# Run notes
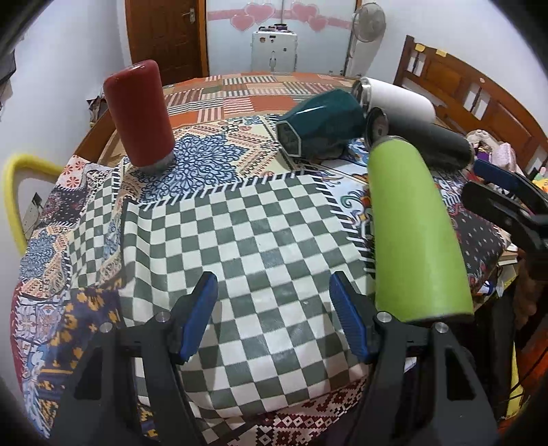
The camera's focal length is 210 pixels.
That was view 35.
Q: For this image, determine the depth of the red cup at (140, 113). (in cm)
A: 14.9 cm.
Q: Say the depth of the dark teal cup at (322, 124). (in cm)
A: 18.9 cm.
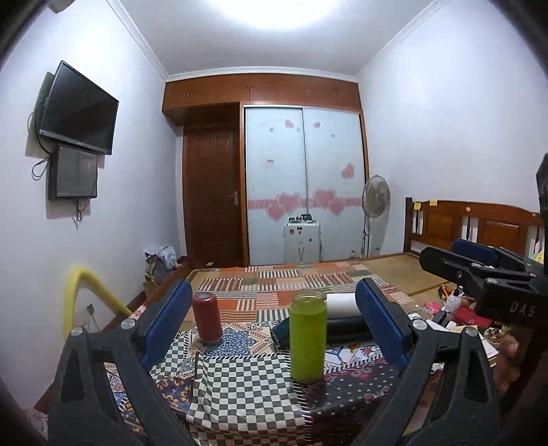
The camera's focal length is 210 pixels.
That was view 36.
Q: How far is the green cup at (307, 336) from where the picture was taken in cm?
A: 28.7 cm.
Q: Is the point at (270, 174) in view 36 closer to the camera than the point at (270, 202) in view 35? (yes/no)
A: No.
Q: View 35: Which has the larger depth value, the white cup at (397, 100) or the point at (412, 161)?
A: The white cup at (397, 100).
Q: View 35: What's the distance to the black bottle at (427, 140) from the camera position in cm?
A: 20.3 cm.
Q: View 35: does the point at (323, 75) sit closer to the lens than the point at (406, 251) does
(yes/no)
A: No.
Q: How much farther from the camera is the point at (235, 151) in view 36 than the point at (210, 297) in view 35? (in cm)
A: 275.4 cm.
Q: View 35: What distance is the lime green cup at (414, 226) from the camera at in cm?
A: 11.1 cm.
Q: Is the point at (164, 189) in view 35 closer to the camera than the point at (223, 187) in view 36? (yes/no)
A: Yes.
